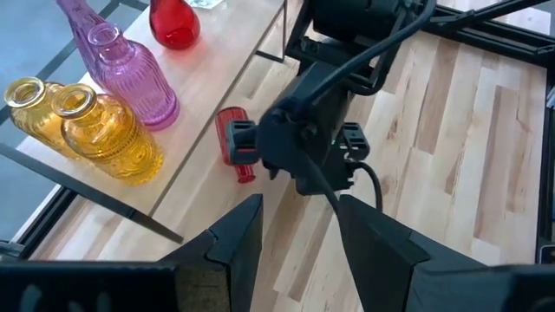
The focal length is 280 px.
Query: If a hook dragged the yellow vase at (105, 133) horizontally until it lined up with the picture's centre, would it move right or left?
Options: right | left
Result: right
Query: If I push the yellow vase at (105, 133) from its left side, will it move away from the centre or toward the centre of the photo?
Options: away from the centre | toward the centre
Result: toward the centre
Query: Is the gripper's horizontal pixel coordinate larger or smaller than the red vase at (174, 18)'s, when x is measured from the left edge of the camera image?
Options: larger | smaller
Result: larger
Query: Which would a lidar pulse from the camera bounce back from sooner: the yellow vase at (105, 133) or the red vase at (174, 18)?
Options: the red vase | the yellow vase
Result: the yellow vase
